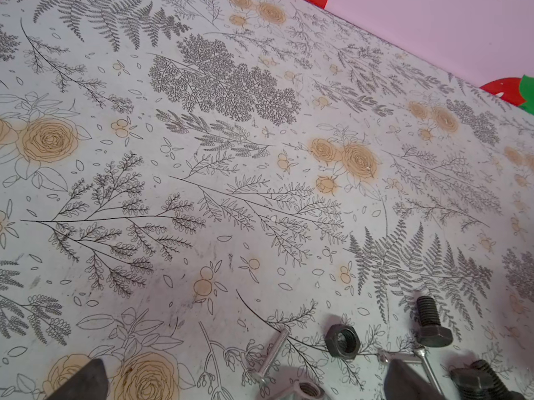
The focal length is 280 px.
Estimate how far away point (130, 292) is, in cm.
18.8
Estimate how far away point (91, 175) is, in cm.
21.5
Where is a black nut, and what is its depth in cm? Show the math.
Pixel: (342, 339)
Edge pixels: (325, 338), (359, 345)
Size in the image = √((359 − 325)² + (345 − 338)²) = 35 px
Actual size ≈ 2.5 cm
Depth = focal length × actual size / size in the image = 280 × 2.5 / 35 = 20.0 cm
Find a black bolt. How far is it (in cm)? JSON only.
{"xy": [435, 336], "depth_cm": 20.7}
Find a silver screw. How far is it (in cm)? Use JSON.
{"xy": [257, 374], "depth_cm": 18.2}
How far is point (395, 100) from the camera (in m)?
0.359
